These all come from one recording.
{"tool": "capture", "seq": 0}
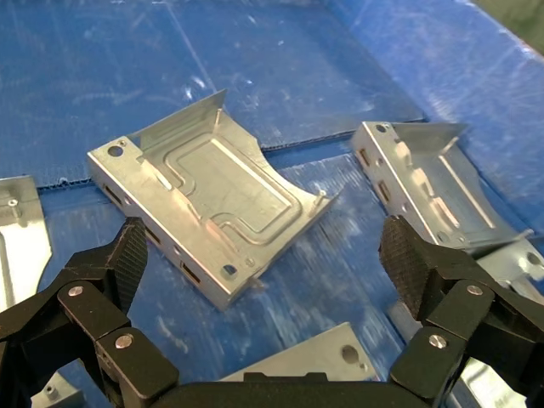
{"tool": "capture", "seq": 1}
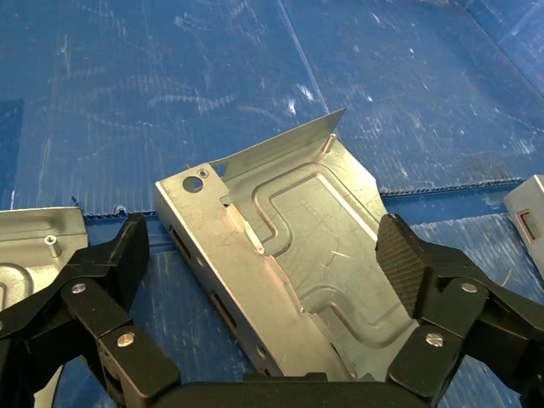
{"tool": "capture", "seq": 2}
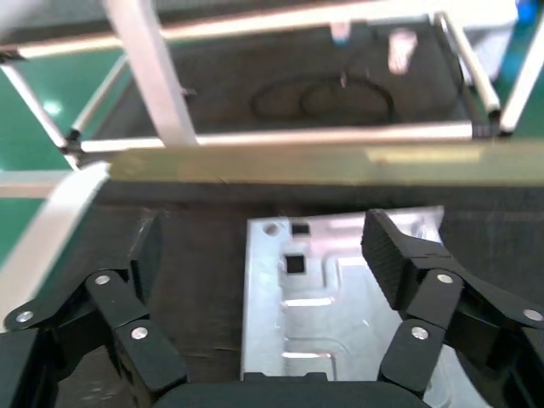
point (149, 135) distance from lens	1019 millimetres.
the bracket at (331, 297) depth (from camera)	213 millimetres.
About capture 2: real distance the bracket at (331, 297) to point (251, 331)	49 millimetres.
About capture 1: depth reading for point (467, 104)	270 millimetres.
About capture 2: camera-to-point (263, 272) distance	225 millimetres.
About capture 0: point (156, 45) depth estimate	303 millimetres.
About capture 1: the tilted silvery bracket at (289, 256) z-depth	165 millimetres.
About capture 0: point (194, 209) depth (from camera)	189 millimetres.
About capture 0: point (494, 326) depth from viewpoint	103 millimetres.
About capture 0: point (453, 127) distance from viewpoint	326 millimetres.
